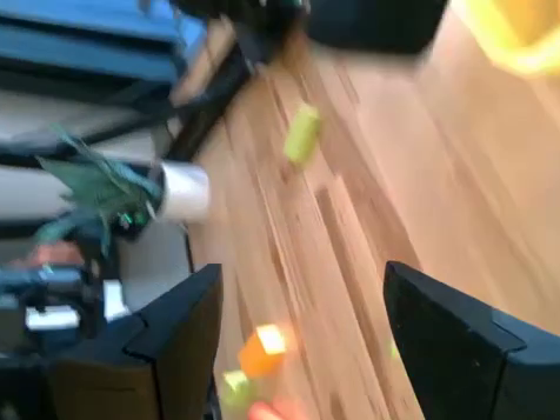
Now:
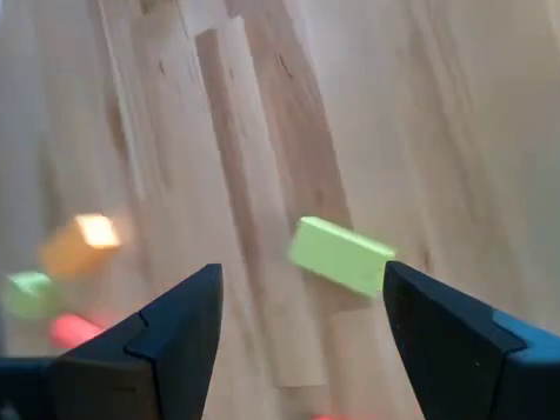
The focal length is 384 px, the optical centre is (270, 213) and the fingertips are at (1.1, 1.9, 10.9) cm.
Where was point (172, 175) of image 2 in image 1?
[314, 297]
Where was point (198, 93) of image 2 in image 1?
[322, 234]
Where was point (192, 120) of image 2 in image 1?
[321, 253]
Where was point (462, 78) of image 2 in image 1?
[505, 193]
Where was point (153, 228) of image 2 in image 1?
[307, 337]
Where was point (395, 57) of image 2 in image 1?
[449, 185]
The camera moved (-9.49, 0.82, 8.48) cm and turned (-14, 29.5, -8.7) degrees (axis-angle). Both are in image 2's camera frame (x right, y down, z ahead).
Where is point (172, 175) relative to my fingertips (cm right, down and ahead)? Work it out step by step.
Match in image 1: (314, 297)
Lens distortion: small
Without the rotation = (314, 297) rotated by (14, -29.5, 8.7) degrees = (101, 193)
Disparity in x = 101 − 172 = -71 px
Pixels from centre = 101 − 270 = -169 px
Depth = (focal length × move right − pixels from centre × move ahead) ÷ disparity = (384 × (-9.49) − (-169) × 8.48) ÷ (-71) = (-3644.16 − (-1433.12)) ÷ (-71) = -2211.04 ÷ (-71) = 31.1 cm
Right of the camera = (x − centre x) × depth ÷ focal length = (172 − 270) × 31.1 ÷ 384 = -7.9 cm
Down from the camera = (y − centre y) × depth ÷ focal length = (175 − 213) × 31.1 ÷ 384 = -3.1 cm
Offset = (right, down, depth) − fingertips = (-7.9, -3.1, 31.1) − (1.1, 1.9, 10.9) = (-9.0, -5.0, 20.2) cm
Between the fingers? no
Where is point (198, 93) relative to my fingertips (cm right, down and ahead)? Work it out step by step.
Match in image 1: (322, 234)
Lens distortion: small
Without the rotation = (322, 234) rotated by (14, -29.5, 8.7) degrees = (119, 128)
Disparity in x = 119 − 198 = -79 px
Pixels from centre = 119 − 270 = -151 px
Depth = (focal length × move right − pixels from centre × move ahead) ÷ disparity = (384 × (-9.49) − (-151) × 8.48) ÷ (-79) = (-3644.16 − (-1280.48)) ÷ (-79) = -2363.68 ÷ (-79) = 29.9 cm
Right of the camera = (x − centre x) × depth ÷ focal length = (198 − 270) × 29.9 ÷ 384 = -5.6 cm
Down from the camera = (y − centre y) × depth ÷ focal length = (93 − 213) × 29.9 ÷ 384 = -9.3 cm
Offset = (right, down, depth) − fingertips = (-5.6, -9.3, 29.9) − (1.1, 1.9, 10.9) = (-6.7, -11.2, 19.0) cm
Between the fingers? no
